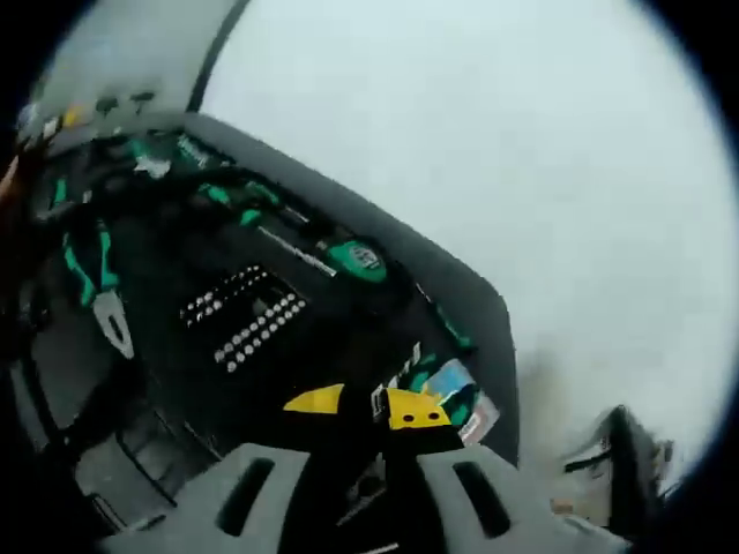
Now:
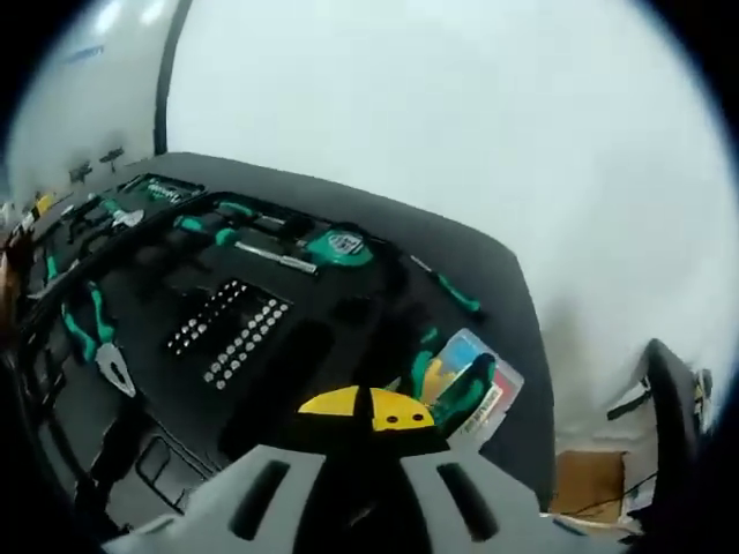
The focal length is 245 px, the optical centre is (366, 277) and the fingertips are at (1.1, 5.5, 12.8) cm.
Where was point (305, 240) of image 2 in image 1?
[326, 243]
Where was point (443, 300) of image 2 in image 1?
[438, 330]
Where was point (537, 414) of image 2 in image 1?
[507, 449]
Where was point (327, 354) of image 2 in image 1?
[336, 359]
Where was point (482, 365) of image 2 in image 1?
[468, 393]
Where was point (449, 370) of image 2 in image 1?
[438, 392]
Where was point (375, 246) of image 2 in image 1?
[390, 266]
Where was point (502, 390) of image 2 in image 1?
[480, 420]
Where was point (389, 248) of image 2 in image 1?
[402, 272]
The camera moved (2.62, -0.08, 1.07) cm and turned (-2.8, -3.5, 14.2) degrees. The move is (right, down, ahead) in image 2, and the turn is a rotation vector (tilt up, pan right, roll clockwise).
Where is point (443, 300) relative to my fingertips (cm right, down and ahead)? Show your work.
In image 1: (438, 330)
Lens distortion: too large to triangulate
Depth by eye ≈ 24.8 cm
Right of the camera ≈ 8.1 cm
Down from the camera ≈ 2.4 cm
Offset = (right, down, depth) - fingertips = (8.1, 2.4, 24.8) - (1.1, 5.5, 12.8) = (7.0, -3.1, 12.0) cm
Is that point where the fingertips would close? no
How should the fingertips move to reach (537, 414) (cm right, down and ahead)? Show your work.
In image 1: (507, 449)
Lens distortion: too large to triangulate
Depth by eye ≈ 15.0 cm
Right of the camera ≈ 15.0 cm
Down from the camera ≈ 12.0 cm
Offset = (right, down, depth) - fingertips = (15.0, 12.0, 15.0) - (1.1, 5.5, 12.8) = (13.9, 6.5, 2.2) cm
Is that point where the fingertips would close? no
